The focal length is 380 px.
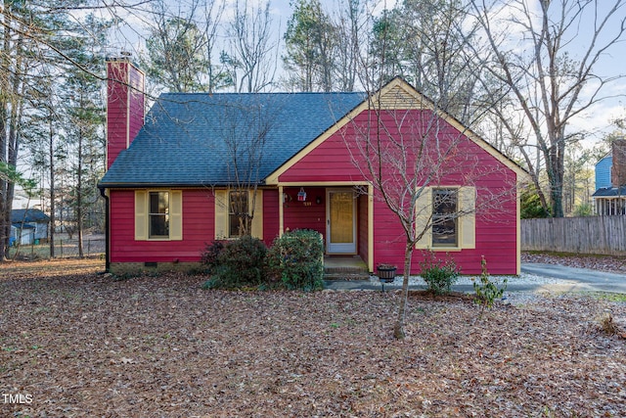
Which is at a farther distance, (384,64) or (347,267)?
(347,267)

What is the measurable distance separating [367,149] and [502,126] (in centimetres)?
1722

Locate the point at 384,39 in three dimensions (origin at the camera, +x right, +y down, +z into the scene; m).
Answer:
(0.91, -2.15, 4.89)

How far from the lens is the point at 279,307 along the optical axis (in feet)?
23.2

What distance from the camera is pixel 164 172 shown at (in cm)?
1162

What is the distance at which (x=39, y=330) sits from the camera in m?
5.75

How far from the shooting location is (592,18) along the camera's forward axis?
16969 mm

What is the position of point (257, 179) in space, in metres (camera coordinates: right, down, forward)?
(-1.54, -0.82, 10.73)

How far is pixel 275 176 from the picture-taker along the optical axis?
10.0 m

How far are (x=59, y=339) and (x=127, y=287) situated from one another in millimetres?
4444

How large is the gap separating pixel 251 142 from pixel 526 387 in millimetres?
9182

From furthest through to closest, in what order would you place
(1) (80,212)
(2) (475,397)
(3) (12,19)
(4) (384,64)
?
1. (1) (80,212)
2. (4) (384,64)
3. (3) (12,19)
4. (2) (475,397)

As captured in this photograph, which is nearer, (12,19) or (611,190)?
(12,19)

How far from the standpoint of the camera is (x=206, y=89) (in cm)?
2003

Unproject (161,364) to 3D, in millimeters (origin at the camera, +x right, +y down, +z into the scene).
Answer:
(-1738, 1788, 4418)

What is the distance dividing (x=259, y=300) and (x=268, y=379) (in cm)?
378

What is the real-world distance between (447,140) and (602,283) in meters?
5.19

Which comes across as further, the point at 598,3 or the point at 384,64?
the point at 598,3

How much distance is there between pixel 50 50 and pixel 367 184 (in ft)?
23.2

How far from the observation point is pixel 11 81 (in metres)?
5.55

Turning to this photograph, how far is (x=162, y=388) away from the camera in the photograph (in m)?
3.81

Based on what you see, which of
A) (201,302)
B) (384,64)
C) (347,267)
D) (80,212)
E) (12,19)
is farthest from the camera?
(80,212)

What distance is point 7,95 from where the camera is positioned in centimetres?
523
